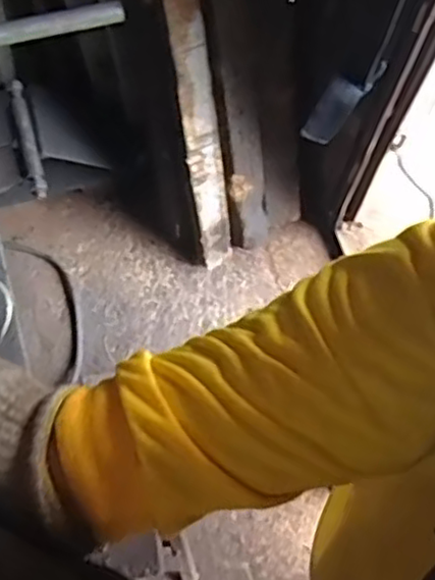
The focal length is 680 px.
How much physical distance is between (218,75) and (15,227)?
579mm

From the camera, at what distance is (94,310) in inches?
53.56

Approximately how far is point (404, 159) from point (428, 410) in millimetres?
814

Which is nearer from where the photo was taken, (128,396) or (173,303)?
(128,396)

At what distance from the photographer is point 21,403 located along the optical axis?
1.030ft

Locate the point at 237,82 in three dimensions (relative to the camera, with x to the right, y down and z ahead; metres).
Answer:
(0.032, -0.330, 1.062)

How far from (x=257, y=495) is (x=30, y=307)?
1.099 m

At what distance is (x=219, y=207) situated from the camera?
4.105 ft

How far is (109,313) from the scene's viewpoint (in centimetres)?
136.0

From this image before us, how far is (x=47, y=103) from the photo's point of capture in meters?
1.238

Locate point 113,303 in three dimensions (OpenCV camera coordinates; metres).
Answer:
(-0.207, 0.024, 1.367)

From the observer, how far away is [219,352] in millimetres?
316

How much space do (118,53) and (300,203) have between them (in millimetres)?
480

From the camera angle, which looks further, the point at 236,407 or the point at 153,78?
the point at 153,78

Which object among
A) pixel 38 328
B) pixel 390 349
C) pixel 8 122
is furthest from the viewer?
pixel 38 328

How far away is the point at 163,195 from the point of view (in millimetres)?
1271

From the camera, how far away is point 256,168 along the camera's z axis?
1.234 metres

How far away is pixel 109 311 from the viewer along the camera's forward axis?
1360 millimetres

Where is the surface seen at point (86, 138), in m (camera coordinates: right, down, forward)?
(-0.256, -0.297, 1.313)

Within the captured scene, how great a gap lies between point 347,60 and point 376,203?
38.0 cm

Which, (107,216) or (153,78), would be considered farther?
(107,216)

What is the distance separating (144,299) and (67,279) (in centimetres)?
16.0

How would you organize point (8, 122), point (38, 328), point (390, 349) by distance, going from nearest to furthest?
1. point (390, 349)
2. point (8, 122)
3. point (38, 328)
